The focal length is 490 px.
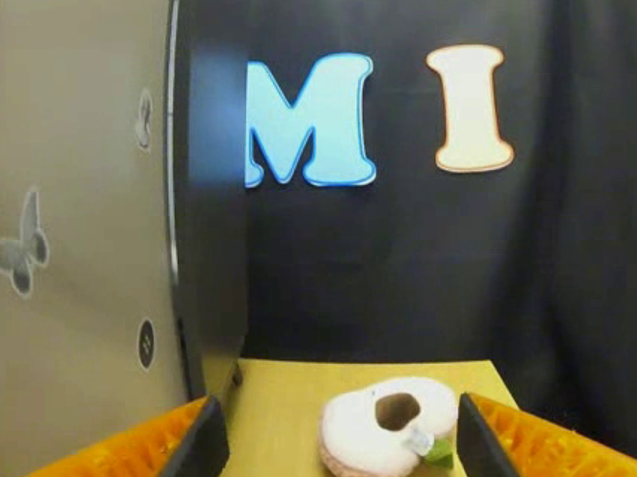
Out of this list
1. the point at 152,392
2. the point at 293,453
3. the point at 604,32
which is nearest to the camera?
the point at 152,392

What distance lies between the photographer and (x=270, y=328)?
92.2 cm

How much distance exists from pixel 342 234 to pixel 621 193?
1.804ft

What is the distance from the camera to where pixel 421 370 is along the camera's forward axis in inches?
30.55

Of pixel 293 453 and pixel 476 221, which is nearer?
pixel 293 453

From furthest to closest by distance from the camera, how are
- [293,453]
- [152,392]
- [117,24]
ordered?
[293,453], [152,392], [117,24]

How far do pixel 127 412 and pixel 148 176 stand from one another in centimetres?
20.3

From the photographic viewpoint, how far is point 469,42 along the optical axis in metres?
0.892

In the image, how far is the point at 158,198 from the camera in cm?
38.0

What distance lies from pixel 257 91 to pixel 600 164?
2.290 ft

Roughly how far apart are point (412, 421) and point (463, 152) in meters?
0.609

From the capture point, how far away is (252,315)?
3.000ft

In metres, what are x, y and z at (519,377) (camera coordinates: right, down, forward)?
(0.437, 0.361, 0.955)

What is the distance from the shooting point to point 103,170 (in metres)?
0.275

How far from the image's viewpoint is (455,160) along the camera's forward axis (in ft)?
2.962

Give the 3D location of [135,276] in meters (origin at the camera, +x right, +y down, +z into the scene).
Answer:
(-0.135, 0.034, 0.333)

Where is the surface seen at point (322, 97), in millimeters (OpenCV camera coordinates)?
(7, -305, 880)

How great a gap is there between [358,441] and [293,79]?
2.429 ft

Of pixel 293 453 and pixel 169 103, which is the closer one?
pixel 169 103

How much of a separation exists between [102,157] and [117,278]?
0.092 m

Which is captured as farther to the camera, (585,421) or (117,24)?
(585,421)

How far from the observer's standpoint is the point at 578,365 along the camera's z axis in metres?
0.863

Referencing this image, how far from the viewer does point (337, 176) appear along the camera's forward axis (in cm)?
88.9
